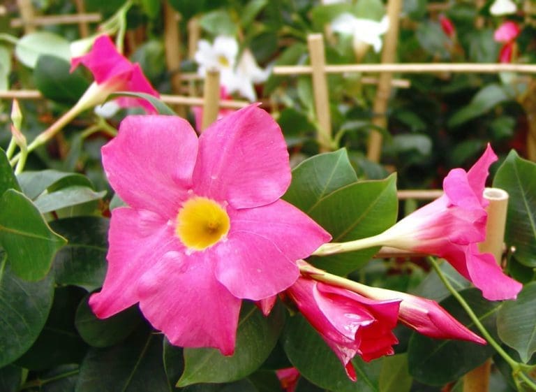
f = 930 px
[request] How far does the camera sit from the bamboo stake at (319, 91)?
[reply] 64.7 centimetres
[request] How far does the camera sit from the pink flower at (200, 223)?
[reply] 35.4 centimetres
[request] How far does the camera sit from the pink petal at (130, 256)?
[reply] 33.7 centimetres
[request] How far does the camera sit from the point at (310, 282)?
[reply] 34.3 centimetres
